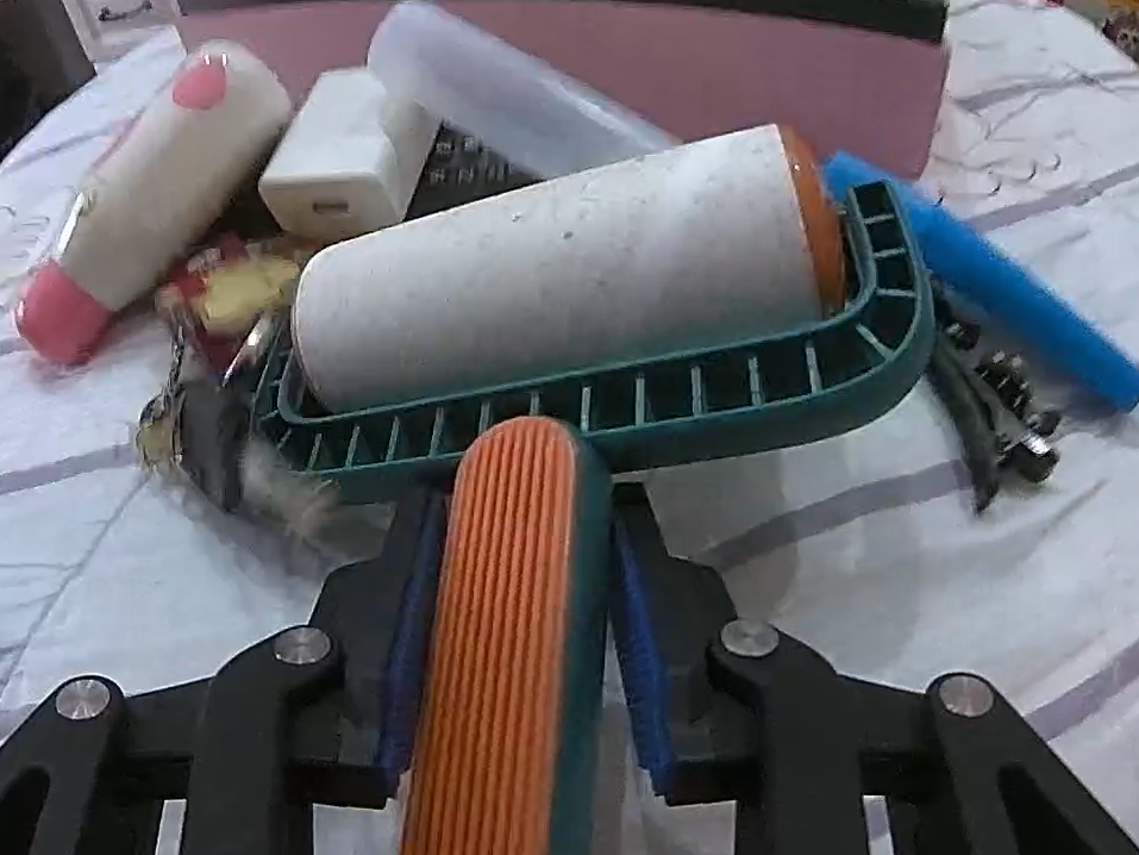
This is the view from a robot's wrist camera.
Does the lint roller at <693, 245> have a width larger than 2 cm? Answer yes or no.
yes
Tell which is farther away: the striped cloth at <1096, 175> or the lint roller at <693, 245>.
striped cloth
